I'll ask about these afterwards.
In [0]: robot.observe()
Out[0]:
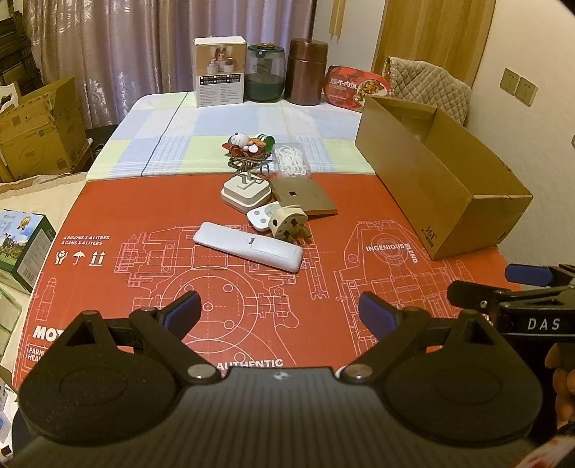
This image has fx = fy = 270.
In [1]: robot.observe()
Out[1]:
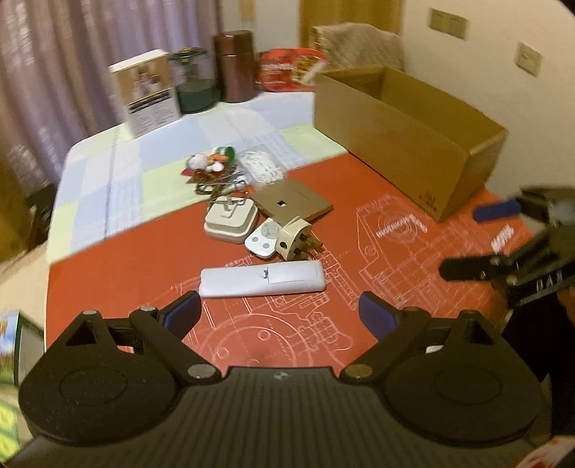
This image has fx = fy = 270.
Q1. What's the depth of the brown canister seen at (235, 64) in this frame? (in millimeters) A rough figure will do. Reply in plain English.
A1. About 583 millimetres from the camera.

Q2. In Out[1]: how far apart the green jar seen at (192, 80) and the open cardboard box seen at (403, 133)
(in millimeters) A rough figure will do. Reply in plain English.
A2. Just about 500 millimetres.

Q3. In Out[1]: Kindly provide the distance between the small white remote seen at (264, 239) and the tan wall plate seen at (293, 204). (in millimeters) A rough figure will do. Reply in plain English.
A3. About 72 millimetres.

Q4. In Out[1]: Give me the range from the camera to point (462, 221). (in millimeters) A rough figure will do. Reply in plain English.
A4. 369 millimetres or so.

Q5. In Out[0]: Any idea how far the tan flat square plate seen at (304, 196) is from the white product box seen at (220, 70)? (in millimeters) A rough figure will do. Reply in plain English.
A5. Just about 444 millimetres.

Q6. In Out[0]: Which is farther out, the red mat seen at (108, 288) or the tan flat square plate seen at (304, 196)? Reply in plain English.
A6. The tan flat square plate is the farther one.

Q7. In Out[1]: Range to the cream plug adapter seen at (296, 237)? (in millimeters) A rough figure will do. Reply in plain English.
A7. 302 millimetres or so.

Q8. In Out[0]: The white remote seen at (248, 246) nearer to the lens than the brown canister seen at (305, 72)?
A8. Yes

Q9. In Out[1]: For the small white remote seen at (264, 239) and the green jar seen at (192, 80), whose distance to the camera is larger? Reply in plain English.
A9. The green jar is further.

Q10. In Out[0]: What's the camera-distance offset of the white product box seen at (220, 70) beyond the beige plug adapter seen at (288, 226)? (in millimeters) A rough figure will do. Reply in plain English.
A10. It's 242 millimetres farther away.

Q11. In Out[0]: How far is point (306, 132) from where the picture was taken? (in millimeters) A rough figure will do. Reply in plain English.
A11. I'd estimate 600 millimetres.

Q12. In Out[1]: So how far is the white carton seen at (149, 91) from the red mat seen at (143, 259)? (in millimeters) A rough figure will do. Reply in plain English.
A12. I get 412 millimetres.

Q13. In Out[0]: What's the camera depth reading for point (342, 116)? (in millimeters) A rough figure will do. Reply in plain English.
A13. The camera is 692 millimetres from point (342, 116).

